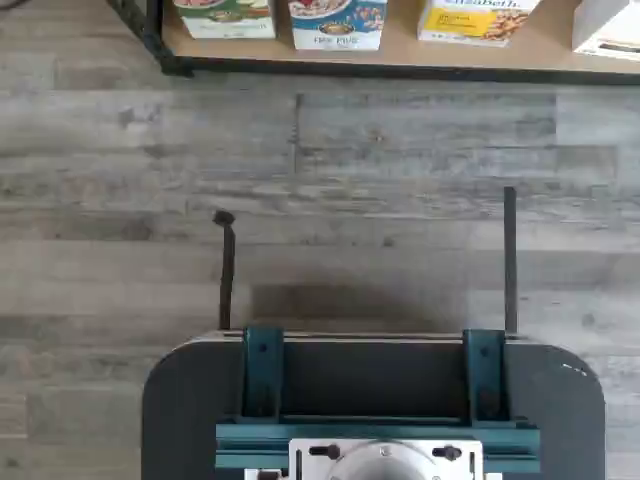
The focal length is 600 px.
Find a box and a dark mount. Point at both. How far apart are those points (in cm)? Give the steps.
Box: at (337, 22), depth ≈ 81.2 cm
Dark mount: at (375, 401), depth ≈ 66.3 cm
Difference across the image ≈ 47.3 cm
Depth difference = 81.2 − 66.3 = 14.9 cm
Distance = √(difference across the image² + depth difference²) = √(47.3² + 14.9²) = 49.6 cm
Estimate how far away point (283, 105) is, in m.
0.996
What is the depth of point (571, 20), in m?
0.908
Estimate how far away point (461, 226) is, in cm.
98.6
